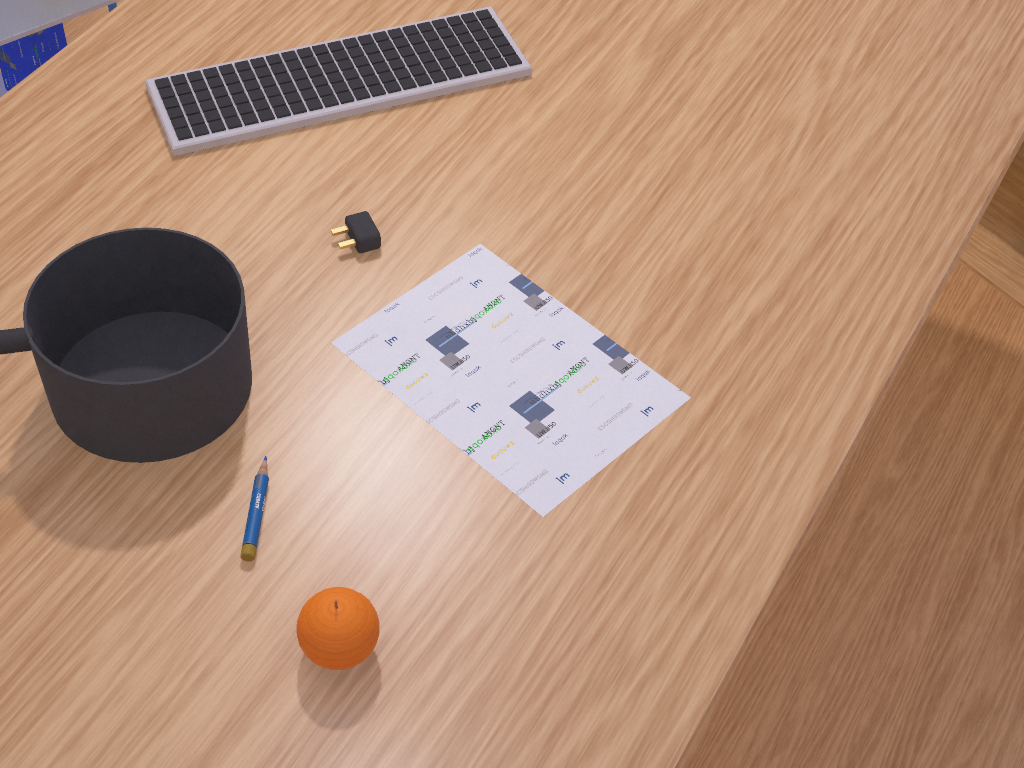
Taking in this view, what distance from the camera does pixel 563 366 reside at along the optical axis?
60.67 inches

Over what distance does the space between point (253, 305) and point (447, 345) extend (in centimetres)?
20.6

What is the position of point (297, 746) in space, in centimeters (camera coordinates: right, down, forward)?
(-17.5, 29.6, 125.8)

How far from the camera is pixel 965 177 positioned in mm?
1753

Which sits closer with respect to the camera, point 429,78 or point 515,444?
point 515,444

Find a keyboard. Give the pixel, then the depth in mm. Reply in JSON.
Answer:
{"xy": [334, 79], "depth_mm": 1797}

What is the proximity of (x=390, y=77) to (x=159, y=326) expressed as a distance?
447mm

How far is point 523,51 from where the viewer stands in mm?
1874

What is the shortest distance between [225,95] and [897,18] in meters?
0.84

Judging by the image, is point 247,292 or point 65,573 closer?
point 65,573

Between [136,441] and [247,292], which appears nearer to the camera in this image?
[136,441]

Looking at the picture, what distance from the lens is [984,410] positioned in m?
2.38

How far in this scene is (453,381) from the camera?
4.994 feet

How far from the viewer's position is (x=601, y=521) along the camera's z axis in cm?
141.8

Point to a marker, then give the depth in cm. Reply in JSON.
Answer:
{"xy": [255, 513], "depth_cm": 139.3}

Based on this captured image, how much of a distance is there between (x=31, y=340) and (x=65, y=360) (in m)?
0.13

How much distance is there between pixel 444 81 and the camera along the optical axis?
71.17 inches

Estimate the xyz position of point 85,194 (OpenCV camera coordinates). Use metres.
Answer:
(-0.464, -0.206, 1.678)

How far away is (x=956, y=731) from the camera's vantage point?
2011 millimetres
